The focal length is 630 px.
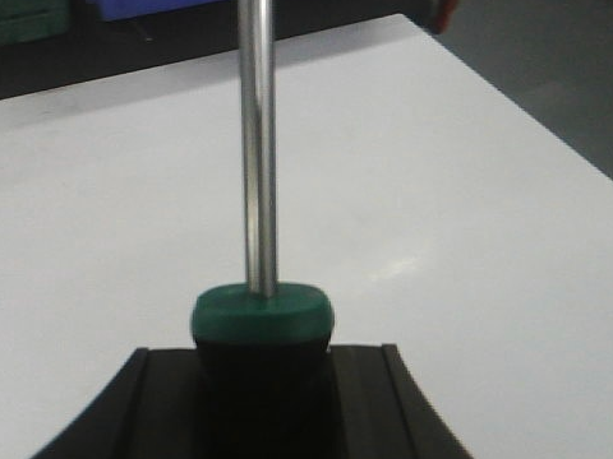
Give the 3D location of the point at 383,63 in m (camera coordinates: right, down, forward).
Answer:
(0.103, -0.224, 0.859)

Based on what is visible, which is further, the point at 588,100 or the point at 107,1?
the point at 588,100

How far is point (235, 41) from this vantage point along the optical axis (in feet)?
2.726

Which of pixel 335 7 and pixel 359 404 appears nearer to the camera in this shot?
pixel 359 404

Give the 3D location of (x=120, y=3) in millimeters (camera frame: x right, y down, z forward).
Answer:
(-232, -284, 781)

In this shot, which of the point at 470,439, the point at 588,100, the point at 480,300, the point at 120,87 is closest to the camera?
the point at 470,439

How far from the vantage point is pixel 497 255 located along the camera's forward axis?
62.7 centimetres

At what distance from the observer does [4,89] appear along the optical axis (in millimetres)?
730

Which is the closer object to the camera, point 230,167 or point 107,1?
point 230,167

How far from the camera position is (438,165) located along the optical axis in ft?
2.355

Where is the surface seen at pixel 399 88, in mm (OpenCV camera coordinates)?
(118, -181, 820)

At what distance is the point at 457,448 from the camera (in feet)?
0.272

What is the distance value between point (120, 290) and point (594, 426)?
1.320 ft

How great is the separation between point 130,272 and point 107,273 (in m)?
0.021

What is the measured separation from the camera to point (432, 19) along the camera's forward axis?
1.001 m

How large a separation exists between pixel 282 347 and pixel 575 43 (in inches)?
102.53

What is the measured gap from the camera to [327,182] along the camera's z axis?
68.1cm

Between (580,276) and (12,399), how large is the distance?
510 mm

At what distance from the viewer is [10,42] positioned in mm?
732

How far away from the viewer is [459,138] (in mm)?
756

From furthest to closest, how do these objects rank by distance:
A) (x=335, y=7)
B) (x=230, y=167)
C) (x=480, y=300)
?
(x=335, y=7), (x=230, y=167), (x=480, y=300)

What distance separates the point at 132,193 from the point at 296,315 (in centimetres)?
57.4

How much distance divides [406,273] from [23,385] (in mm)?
345
